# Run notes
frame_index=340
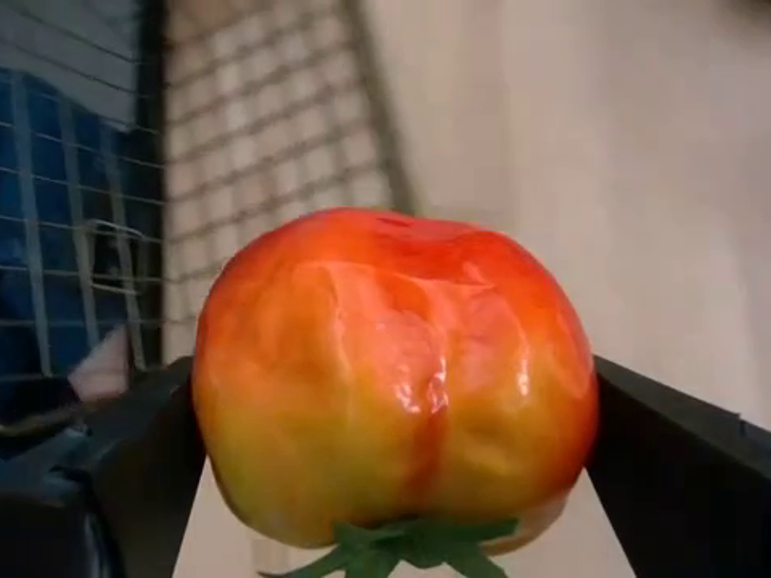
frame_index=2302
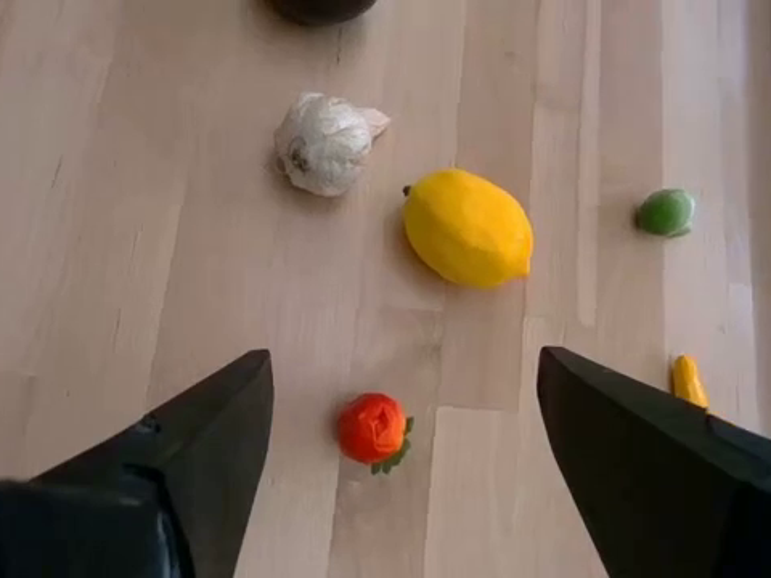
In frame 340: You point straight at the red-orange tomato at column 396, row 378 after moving 0.4cm left and 1.8cm up.
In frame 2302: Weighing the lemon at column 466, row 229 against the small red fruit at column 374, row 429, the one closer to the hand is the small red fruit.
